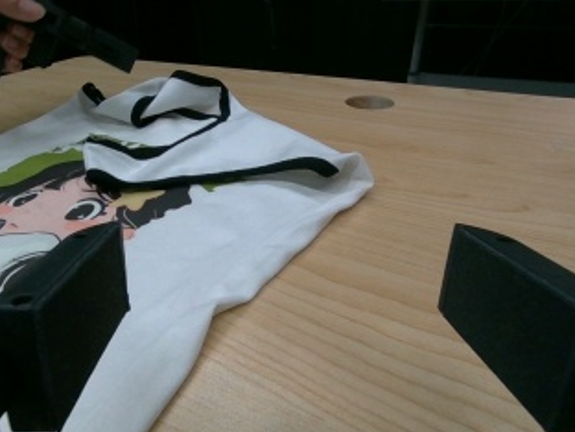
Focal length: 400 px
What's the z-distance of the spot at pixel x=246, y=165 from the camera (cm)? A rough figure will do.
29 cm
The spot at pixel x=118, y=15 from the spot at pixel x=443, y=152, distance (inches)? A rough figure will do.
51 in
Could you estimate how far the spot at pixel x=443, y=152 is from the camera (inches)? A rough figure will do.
13 in
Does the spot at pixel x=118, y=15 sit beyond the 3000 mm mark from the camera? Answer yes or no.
no
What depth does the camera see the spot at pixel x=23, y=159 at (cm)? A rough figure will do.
31 cm
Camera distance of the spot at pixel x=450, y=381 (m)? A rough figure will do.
0.15 m
